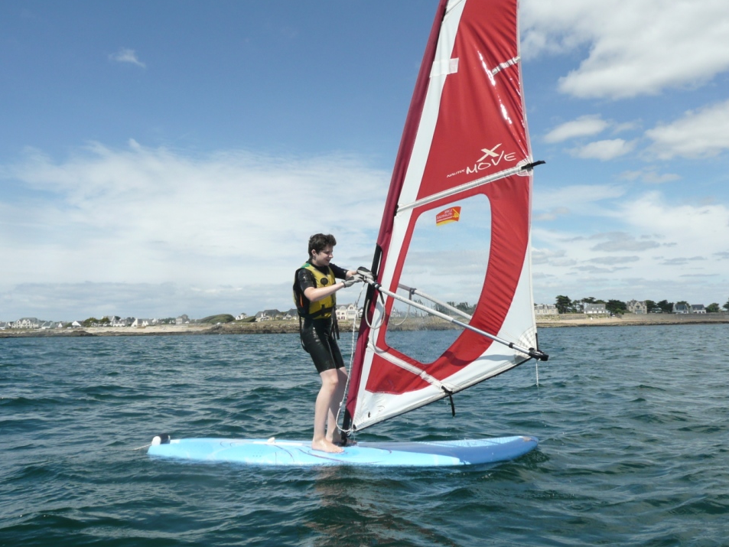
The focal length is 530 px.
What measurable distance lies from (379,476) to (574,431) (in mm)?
3235

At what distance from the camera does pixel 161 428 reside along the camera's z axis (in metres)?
7.80

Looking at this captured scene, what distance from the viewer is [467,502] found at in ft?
15.0

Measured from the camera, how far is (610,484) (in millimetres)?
4928

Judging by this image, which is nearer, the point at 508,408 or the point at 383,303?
the point at 383,303

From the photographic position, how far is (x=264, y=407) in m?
9.72

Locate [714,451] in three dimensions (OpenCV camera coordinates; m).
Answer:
(3.83, 1.96, 5.83)

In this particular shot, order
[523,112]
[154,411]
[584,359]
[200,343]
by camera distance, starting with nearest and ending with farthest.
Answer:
[523,112]
[154,411]
[584,359]
[200,343]

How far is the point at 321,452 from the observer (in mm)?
5801

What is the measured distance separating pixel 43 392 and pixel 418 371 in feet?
32.5

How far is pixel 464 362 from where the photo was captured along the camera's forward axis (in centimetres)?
530

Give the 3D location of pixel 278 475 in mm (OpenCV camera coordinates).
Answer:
(-882, 2062, 5435)

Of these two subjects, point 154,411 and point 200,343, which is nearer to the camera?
point 154,411

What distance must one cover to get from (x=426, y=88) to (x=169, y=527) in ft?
14.4

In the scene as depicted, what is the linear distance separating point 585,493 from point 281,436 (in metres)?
4.02

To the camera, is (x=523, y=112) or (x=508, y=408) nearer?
(x=523, y=112)

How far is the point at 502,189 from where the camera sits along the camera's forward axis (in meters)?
4.94

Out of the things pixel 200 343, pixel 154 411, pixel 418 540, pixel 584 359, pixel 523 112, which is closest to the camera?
pixel 418 540

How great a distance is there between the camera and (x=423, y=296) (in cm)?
537

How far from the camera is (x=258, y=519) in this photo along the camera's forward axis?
4271 mm

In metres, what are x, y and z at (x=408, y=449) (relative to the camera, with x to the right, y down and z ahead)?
(0.49, 1.97, 5.96)

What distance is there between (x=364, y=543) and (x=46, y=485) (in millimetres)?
3294

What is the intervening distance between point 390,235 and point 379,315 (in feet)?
2.70
